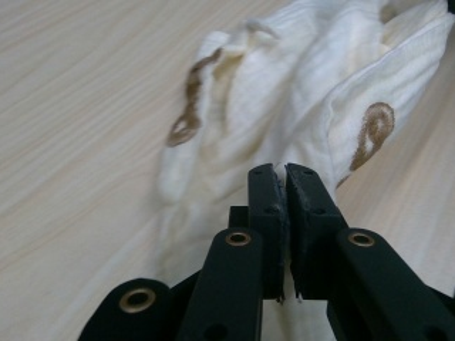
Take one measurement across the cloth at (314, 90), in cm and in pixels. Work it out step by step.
Physical span ~ 17.3 cm
Opposite edges: (159, 176), (454, 15)
Span in pixels = sqrt((454 - 159)**2 + (176 - 15)**2) = 336 px
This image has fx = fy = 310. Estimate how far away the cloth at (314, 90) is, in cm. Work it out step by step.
Distance = focal length * physical span / span in pixels = 310 * 17.3 / 336 = 16.0 cm
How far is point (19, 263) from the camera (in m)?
0.144
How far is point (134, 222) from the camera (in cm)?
15.7
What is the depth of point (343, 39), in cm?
16.1
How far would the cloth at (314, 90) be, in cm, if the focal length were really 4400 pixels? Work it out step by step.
Distance = focal length * physical span / span in pixels = 4400 * 17.3 / 336 = 226.5 cm
